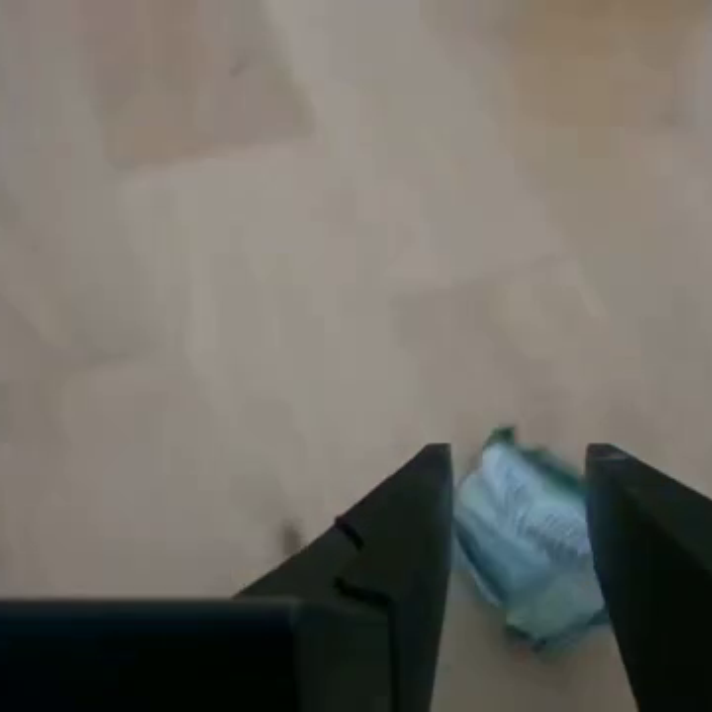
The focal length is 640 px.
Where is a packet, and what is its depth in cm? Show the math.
Pixel: (523, 534)
Opposite edges: (505, 430), (543, 648)
Size in pixels = sqrt((543 - 505)^2 + (648 - 430)^2) = 221 px
Actual size: about 4.0 cm
Distance from the camera = focal length * actual size / size in pixels = 640 * 4.0 / 221 = 11.6 cm
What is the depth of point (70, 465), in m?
0.110
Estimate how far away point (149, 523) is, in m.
0.108
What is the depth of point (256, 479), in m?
0.115
